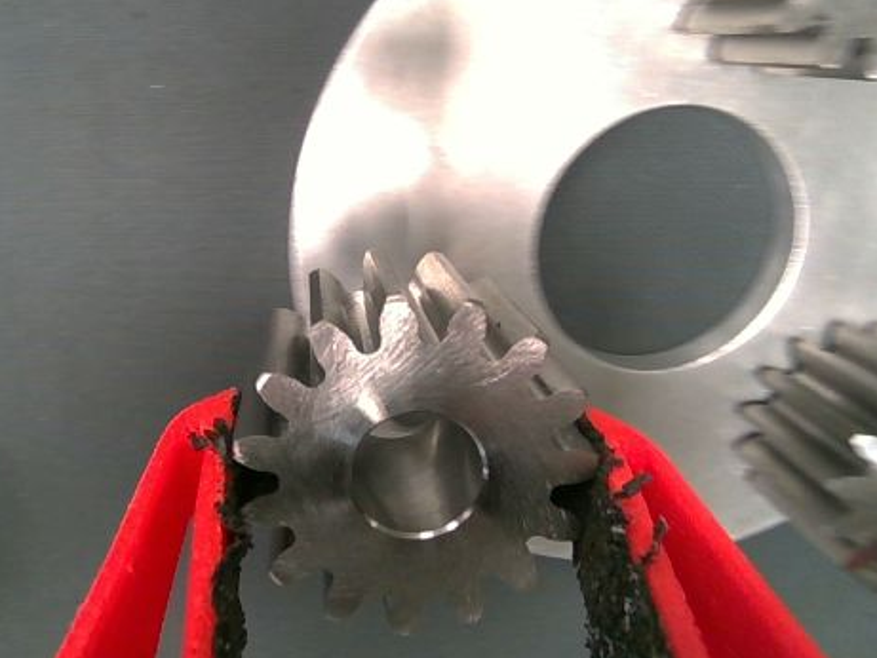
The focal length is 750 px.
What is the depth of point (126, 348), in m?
0.146
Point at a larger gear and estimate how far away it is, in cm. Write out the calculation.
Location: (417, 451)
Edge pixels: (268, 372), (572, 533)
Size in pixels = sqrt((572 - 268)^2 + (533 - 372)^2) = 344 px
Physical size: about 4.0 cm
Depth = focal length * physical size / size in pixels = 750 * 4.0 / 344 = 8.7 cm
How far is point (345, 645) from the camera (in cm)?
17.0
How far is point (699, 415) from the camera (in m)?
0.151
